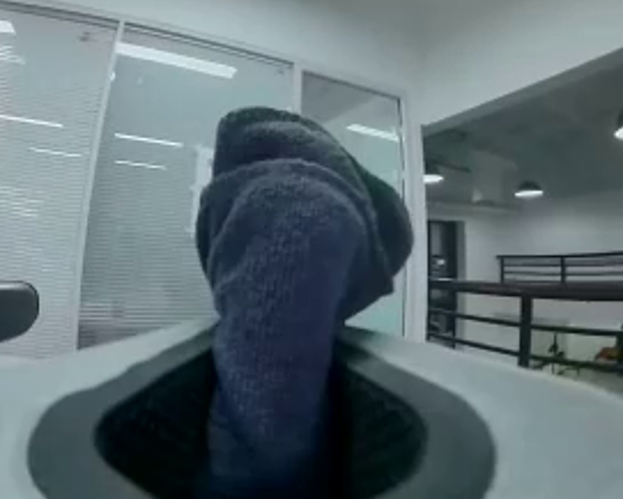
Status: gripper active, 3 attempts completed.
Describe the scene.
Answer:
A dark bluish-grey cloth stands bunched up in a dark opening with a grey rim, set in a pale surface. Behind it are glass panels with blinds and light reflections. On the right, a black railing and hanging lamps are visible in an indoor space.
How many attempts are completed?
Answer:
3 attempts are completed.
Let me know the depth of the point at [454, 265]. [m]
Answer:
~5.89 m.
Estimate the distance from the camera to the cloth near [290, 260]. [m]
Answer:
~0.09 m.
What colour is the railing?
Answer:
The railing is black.
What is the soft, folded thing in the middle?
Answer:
Cloth
